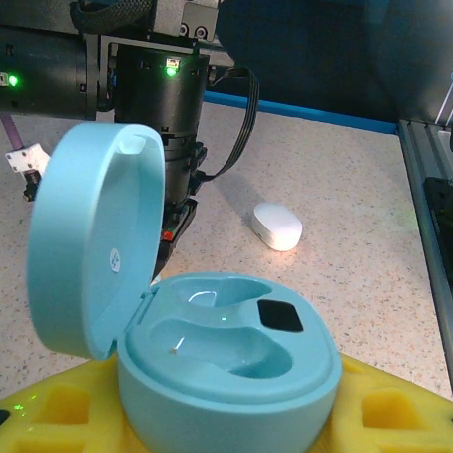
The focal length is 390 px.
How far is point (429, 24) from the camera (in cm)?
59.5
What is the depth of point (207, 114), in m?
0.65
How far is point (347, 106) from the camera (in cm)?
70.2
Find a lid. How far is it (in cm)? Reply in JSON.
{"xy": [87, 167], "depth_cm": 5.2}
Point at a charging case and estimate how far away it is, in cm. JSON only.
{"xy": [228, 361], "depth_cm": 6.8}
